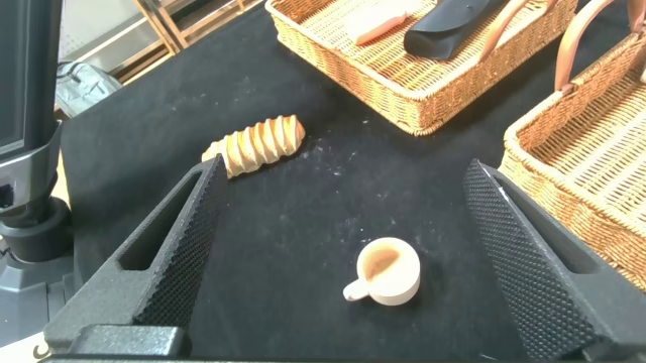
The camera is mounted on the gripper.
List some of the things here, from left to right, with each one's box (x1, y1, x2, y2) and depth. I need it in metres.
- black plastic object: [0, 0, 62, 161]; 0.322 m
- wicker basket: [265, 0, 577, 135]; 0.366 m
- white cup: [343, 237, 420, 306]; 0.326 m
- pink object: [346, 1, 410, 45]; 0.526 m
- black plastic object: [404, 0, 506, 59]; 0.459 m
- black plastic object: [464, 160, 646, 360]; 0.071 m
- wicker basket: [500, 0, 646, 291]; 0.343 m

